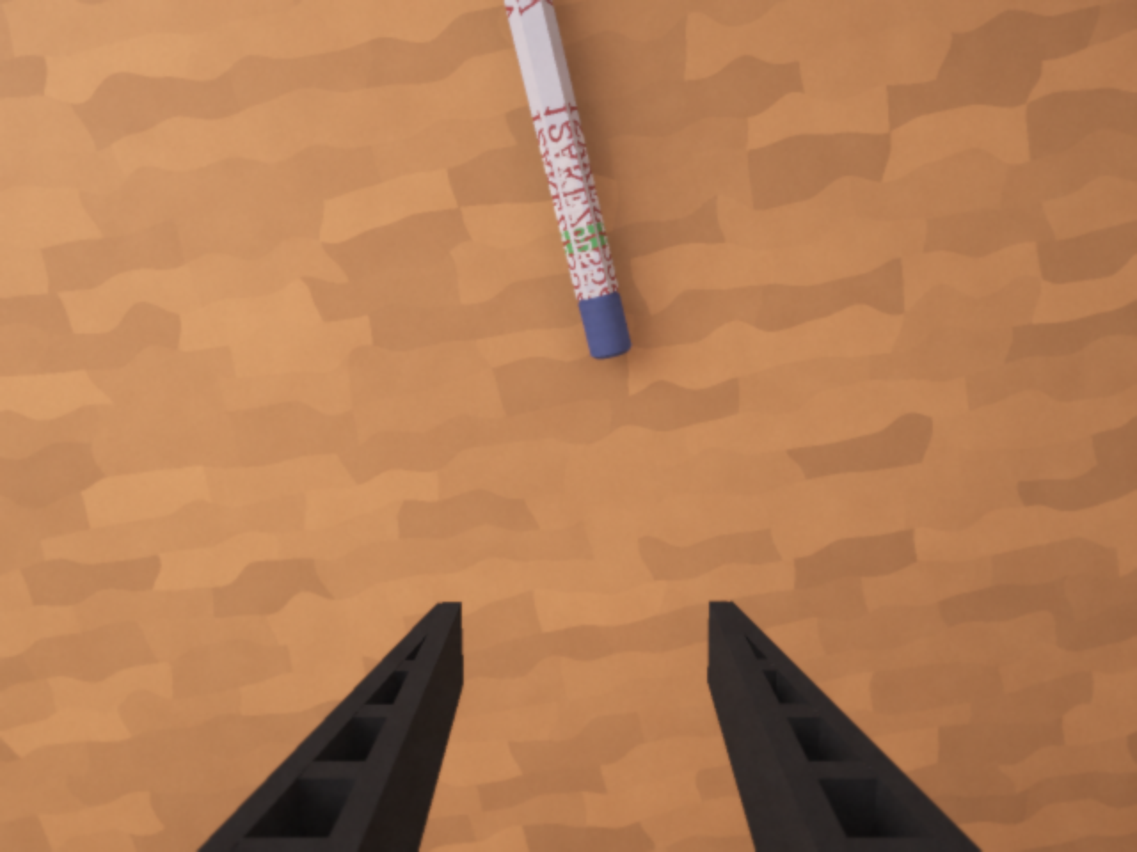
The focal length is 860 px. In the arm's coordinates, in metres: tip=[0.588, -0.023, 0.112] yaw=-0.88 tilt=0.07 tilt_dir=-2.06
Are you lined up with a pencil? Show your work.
Pencil: at (569, 174)
Going straight down, the gripper lands at: (576, 513)
Error right in the image ≈ -0.002 m
Error up in the image ≈ 0.084 m
Image right, in the arm's axes = (cos(yaw), sin(yaw)) = (cos(-0.88), sin(-0.88)) = (0.637, -0.771)
Image up, in the arm's axes = (-sin(yaw), cos(yaw)) = (0.771, 0.637)
Move = error right * image right + error up * image up = -0.002 * (0.637, -0.771) + 0.084 * (0.771, 0.637) = (0.063, 0.055) m
Goal = tip + move = (0.588, -0.023) + (0.063, 0.055) = (0.651, 0.032) m
Length of the move = sqrt(0.063^2 + 0.055^2) = 0.084 m
Lined up (within 0.02 m)? 0.084 >= 0.02, so no
